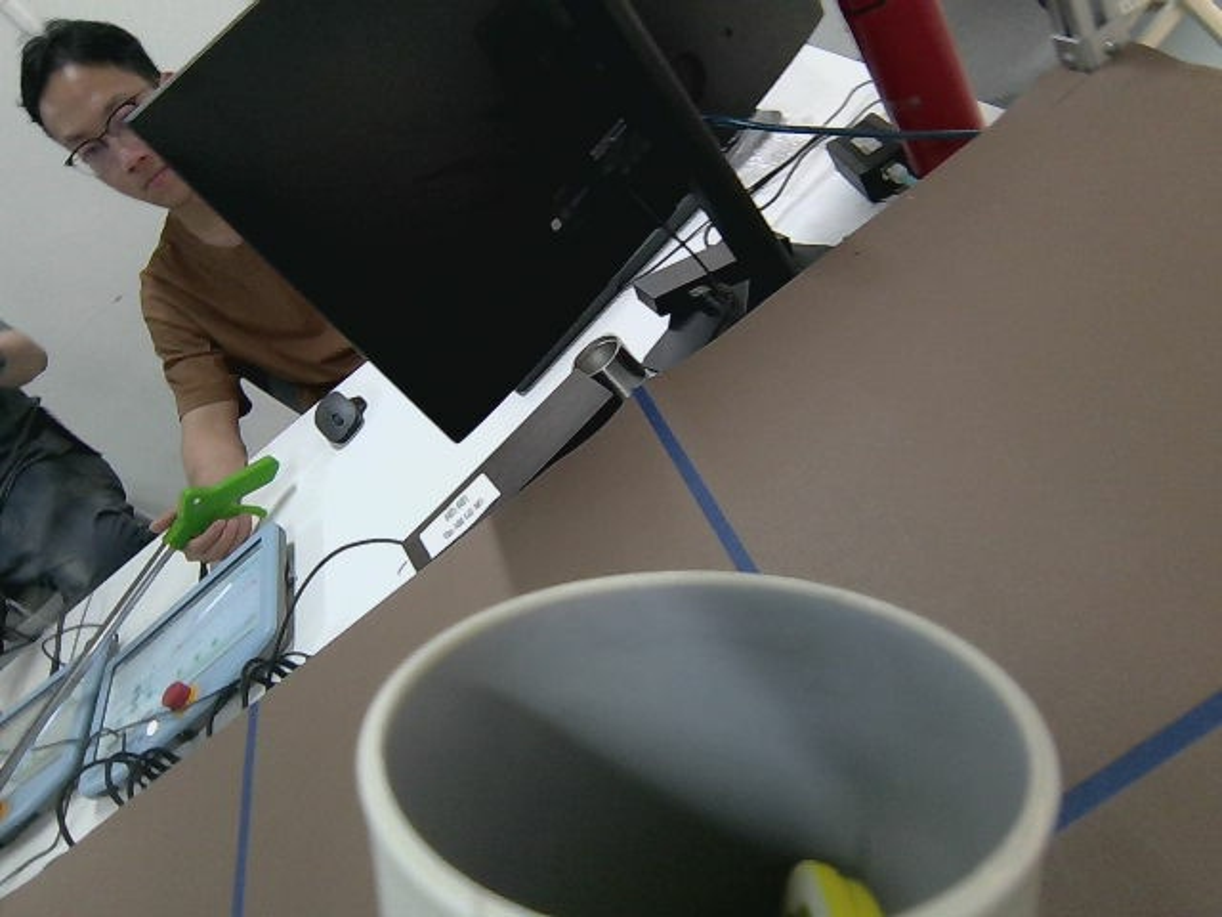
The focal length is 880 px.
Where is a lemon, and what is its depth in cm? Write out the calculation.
Location: (831, 891)
Endpoints: (787, 888), (865, 888)
Size in pixels = 865 - 787 = 78 px
Physical size ≈ 1.1 cm
Distance = focal length × physical size / size in pixels = 880 × 1.1 / 78 = 12.4 cm
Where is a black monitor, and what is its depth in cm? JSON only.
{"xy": [476, 172], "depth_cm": 64.0}
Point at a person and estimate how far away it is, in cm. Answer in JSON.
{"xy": [210, 325], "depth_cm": 144.2}
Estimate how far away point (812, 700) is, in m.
0.145
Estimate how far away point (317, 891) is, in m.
0.537
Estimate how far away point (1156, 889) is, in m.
0.301
